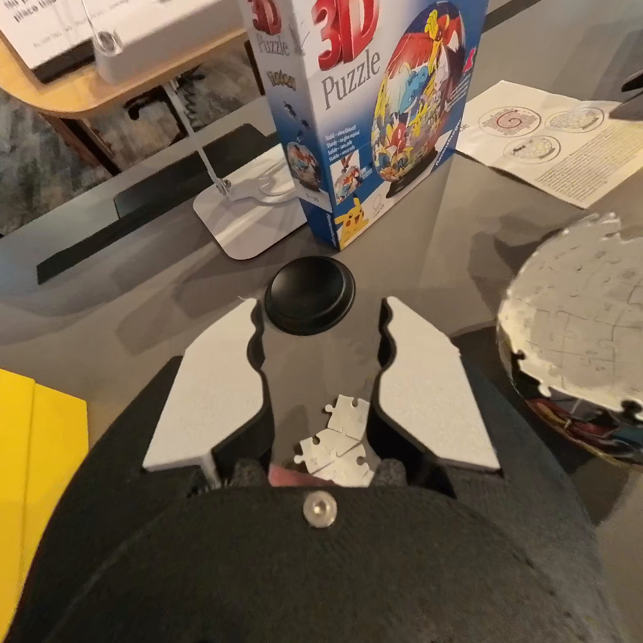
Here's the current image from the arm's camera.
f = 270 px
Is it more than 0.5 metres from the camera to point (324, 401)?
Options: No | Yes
No
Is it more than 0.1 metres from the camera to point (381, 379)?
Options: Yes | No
No
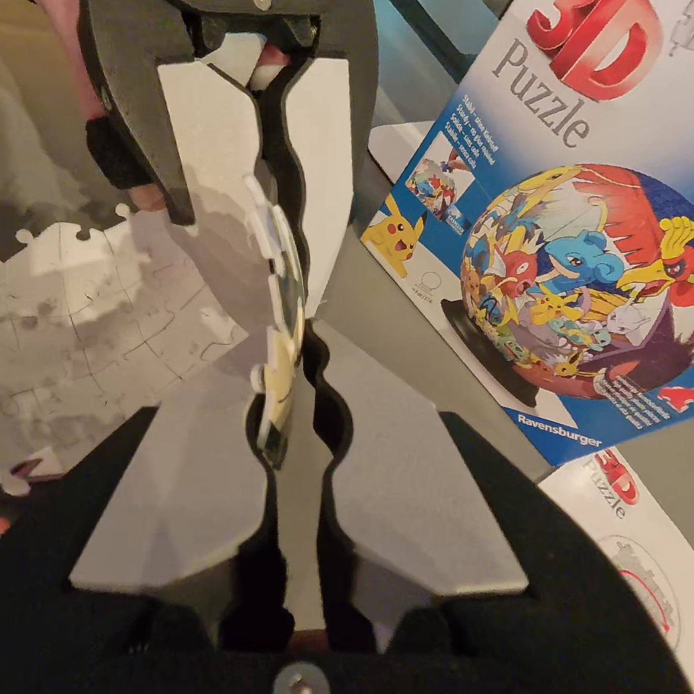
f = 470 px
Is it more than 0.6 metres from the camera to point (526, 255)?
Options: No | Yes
No
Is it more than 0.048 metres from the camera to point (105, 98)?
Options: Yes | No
Yes
